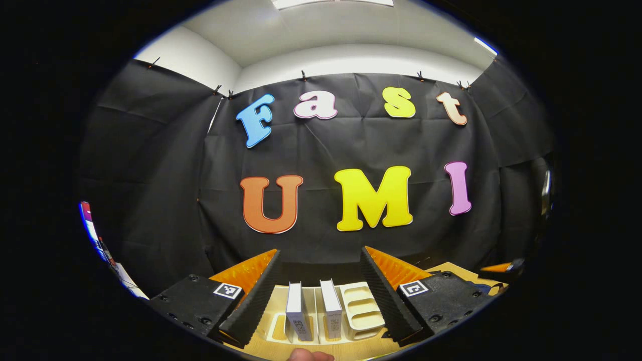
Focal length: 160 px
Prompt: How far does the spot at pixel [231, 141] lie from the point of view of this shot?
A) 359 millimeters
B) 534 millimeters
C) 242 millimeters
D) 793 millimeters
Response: D

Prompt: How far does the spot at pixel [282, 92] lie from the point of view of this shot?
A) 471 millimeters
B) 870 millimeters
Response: B

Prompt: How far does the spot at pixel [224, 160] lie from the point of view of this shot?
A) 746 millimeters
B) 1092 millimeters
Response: A

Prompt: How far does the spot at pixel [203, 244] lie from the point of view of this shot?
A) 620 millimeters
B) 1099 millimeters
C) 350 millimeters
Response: A

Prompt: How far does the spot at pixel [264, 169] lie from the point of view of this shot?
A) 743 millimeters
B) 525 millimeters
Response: A

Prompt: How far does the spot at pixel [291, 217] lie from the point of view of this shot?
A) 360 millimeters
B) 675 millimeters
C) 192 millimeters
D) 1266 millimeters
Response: B

